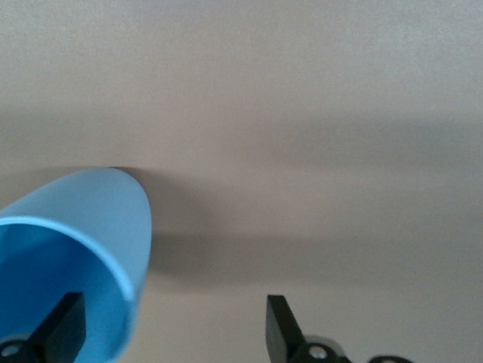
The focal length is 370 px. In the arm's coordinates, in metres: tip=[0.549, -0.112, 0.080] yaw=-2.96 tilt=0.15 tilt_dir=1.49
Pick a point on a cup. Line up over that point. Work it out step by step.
Cup: at (77, 235)
Where the gripper would land: (189, 231)
Error right in the image: about -0.033 m
Error up in the image: about 0.045 m
Image right, in the arm's axes = (cos(yaw), sin(yaw)) = (cos(-2.96), sin(-2.96)) = (-0.984, -0.181)
Image up, in the arm's axes = (-sin(yaw), cos(yaw)) = (0.181, -0.984)
Move = error right * image right + error up * image up = -0.033 * (-0.984, -0.181) + 0.045 * (0.181, -0.984) = (0.041, -0.038) m
Target = tip + move = (0.549, -0.112) + (0.041, -0.038) = (0.590, -0.150) m
Distance to move = sqrt(0.041^2 + (-0.038)^2) = 0.056 m
Lined up already (within 0.02 m)? 0.056 >= 0.02, so no
